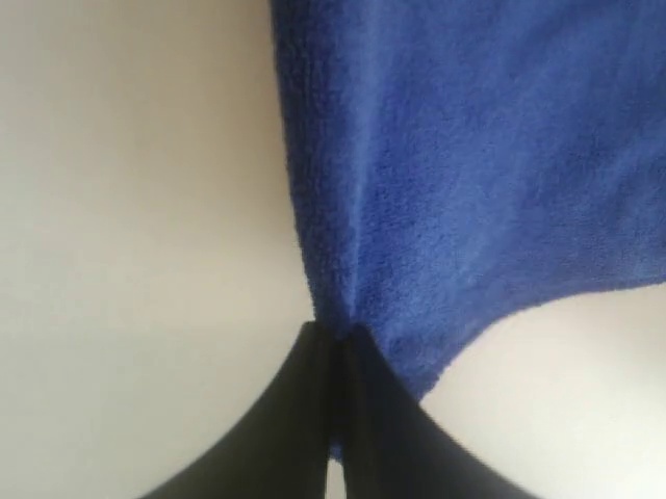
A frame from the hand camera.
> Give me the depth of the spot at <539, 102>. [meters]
~0.170 m
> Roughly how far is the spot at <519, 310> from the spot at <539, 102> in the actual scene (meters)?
~0.077 m
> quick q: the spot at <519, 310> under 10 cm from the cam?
No
